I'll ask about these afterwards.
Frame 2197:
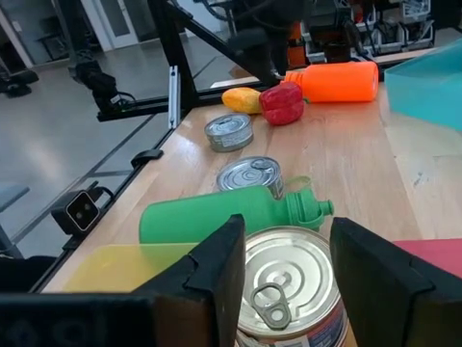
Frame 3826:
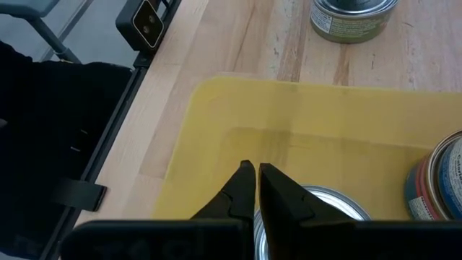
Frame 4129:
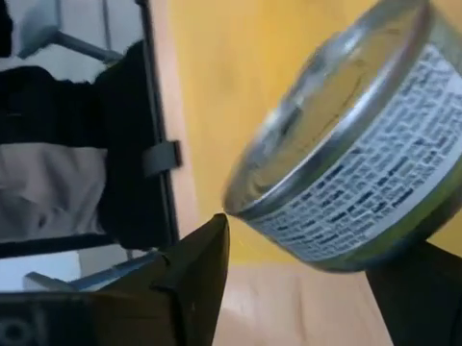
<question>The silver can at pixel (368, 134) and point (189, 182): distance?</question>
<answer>23.6 cm</answer>
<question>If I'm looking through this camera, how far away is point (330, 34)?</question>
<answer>17.8 cm</answer>
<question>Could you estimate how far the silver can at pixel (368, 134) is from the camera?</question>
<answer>5.6 cm</answer>
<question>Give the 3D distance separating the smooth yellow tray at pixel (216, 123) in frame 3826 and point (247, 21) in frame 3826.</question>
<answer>15.0 cm</answer>
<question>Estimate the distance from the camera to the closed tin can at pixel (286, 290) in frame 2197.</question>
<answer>19.1 cm</answer>
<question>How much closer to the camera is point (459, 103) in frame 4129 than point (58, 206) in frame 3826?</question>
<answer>18.1 cm</answer>
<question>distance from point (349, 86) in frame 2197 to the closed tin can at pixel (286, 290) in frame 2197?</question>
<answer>47.4 cm</answer>
